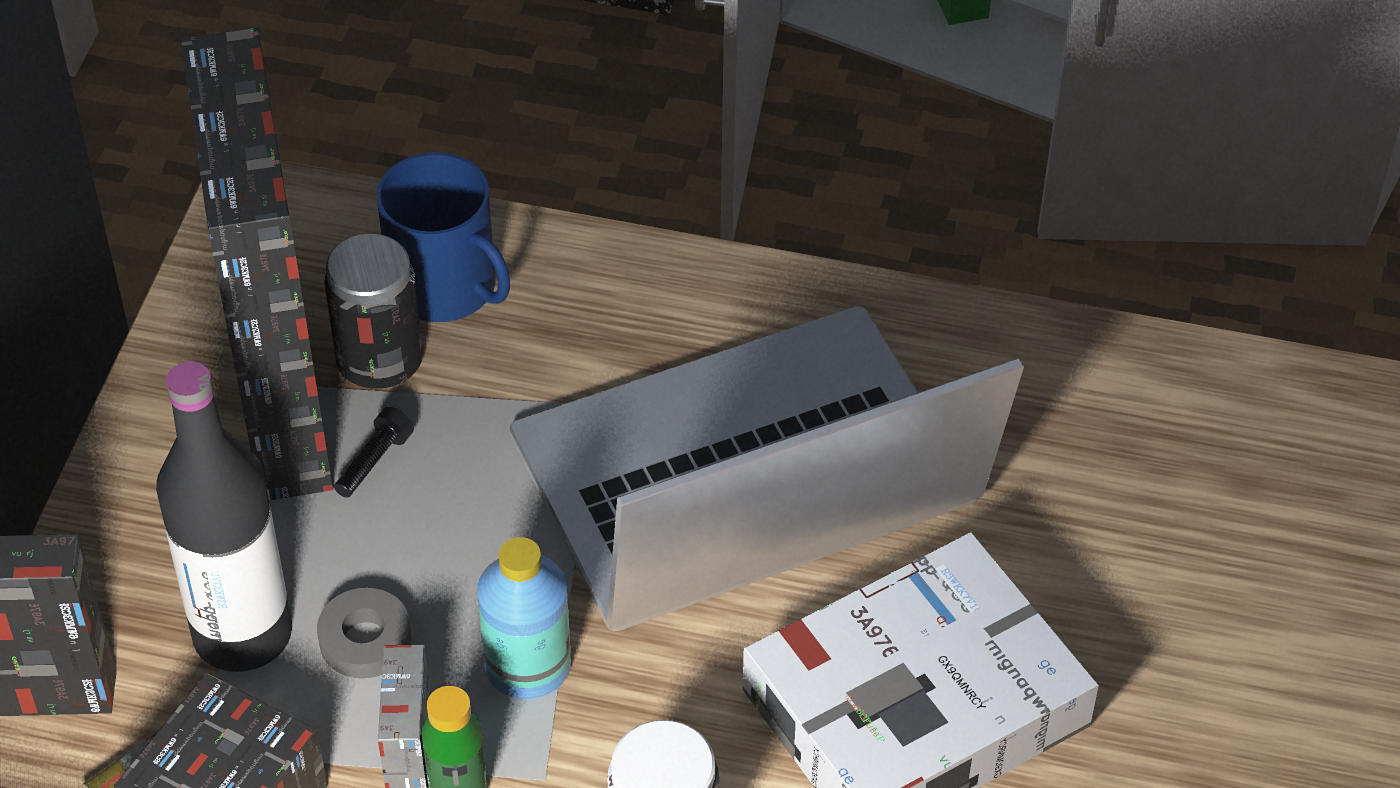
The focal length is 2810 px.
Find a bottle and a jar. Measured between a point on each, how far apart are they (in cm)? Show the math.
Bottle: pixel (524, 621), depth ~ 202.0 cm
Jar: pixel (373, 311), depth ~ 220.3 cm
Gap in the image plane ~ 26.3 cm
Depth gap = 220.3 - 202.0 = 18.3 cm
Distance = sqrt(gap in the image plane**2 + depth gap**2) = sqrt(26.3**2 + 18.3**2) = 32.0 cm
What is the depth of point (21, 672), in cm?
204.0
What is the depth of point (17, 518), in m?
2.516
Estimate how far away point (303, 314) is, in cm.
205.1
